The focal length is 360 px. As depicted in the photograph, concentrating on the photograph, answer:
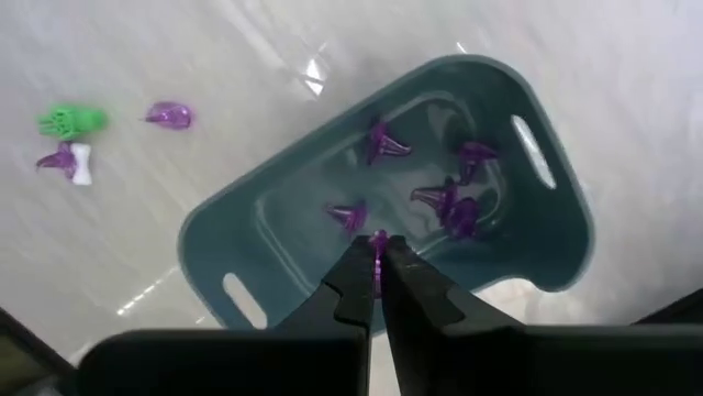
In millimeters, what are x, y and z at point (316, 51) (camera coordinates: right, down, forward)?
(-16, -71, 176)

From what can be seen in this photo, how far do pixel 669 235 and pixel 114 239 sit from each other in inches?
12.51

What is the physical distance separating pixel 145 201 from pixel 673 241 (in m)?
0.294

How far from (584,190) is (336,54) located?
0.473 ft

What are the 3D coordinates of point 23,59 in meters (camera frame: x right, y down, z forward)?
(-0.177, -0.074, 0.193)

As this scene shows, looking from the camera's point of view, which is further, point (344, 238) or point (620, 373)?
point (344, 238)

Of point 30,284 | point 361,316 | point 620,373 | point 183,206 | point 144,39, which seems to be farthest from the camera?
point 30,284

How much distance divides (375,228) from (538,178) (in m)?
0.087

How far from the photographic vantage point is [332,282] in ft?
0.248

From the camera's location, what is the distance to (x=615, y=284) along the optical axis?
0.196 meters

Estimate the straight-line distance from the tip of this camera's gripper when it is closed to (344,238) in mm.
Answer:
96

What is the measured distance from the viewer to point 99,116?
197 mm

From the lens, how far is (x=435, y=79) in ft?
0.511

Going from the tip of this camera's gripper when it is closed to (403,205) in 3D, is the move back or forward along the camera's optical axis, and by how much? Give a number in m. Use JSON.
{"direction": "forward", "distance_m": 0.084}

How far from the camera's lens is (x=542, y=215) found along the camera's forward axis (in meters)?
0.153

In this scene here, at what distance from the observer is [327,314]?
63 millimetres

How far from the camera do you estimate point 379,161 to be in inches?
7.40

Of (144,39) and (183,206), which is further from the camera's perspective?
(183,206)

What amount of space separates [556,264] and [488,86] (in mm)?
77

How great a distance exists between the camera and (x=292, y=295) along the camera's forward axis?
20.4cm

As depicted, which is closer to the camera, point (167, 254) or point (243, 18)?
point (243, 18)

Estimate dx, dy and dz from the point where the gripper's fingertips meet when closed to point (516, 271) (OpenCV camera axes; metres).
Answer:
(0.064, 0.015, 0.049)

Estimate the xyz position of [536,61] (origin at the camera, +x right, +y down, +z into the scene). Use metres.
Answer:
(0.088, -0.063, 0.167)

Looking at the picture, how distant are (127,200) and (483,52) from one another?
0.214 m

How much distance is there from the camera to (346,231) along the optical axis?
0.202m

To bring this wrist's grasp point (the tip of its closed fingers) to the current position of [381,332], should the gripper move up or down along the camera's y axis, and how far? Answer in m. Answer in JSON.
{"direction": "down", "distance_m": 0.051}

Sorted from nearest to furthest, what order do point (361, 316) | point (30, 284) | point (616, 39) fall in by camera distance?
point (361, 316)
point (616, 39)
point (30, 284)
